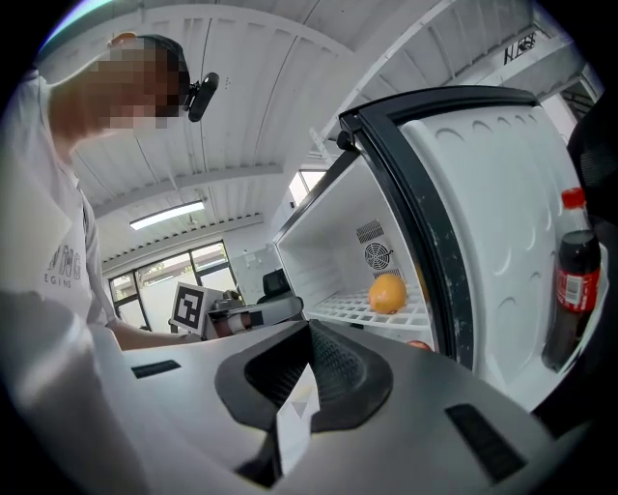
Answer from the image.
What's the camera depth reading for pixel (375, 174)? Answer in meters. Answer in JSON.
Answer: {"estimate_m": 0.12}
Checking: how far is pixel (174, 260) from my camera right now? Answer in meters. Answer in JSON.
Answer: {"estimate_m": 2.84}
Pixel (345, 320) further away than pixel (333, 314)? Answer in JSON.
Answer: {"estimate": false}
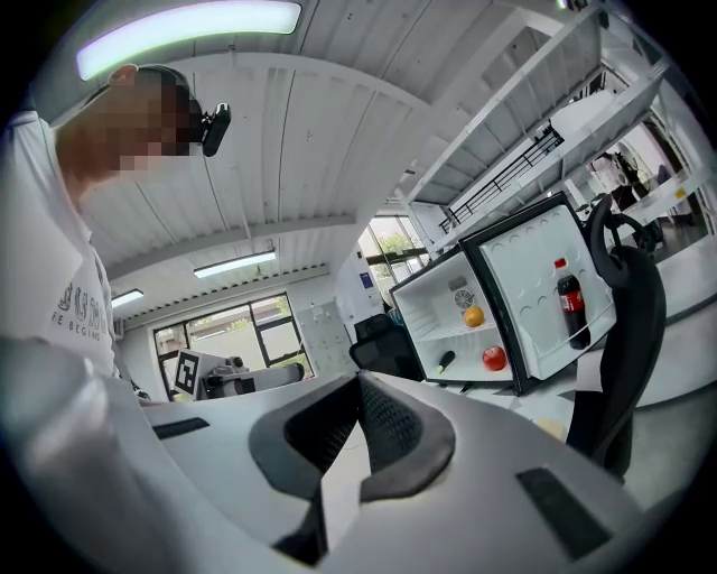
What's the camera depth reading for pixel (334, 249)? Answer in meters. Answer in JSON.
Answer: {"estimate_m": 3.66}
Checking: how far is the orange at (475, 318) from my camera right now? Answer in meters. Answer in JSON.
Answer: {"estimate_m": 0.47}
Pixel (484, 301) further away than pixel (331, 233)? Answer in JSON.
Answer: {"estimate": false}
